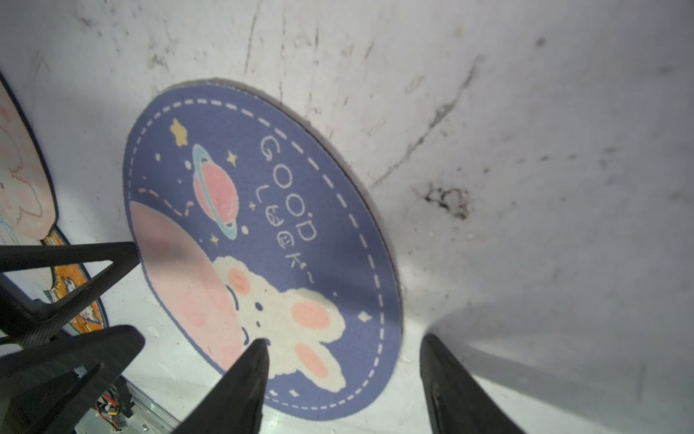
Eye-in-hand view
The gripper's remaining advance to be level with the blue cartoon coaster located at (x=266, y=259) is 3.2 centimeters.
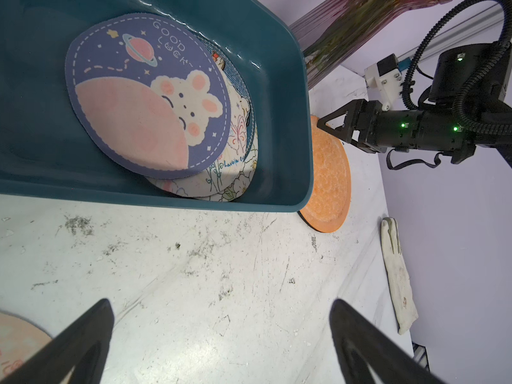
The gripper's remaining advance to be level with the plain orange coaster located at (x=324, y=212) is 28.1 centimeters.
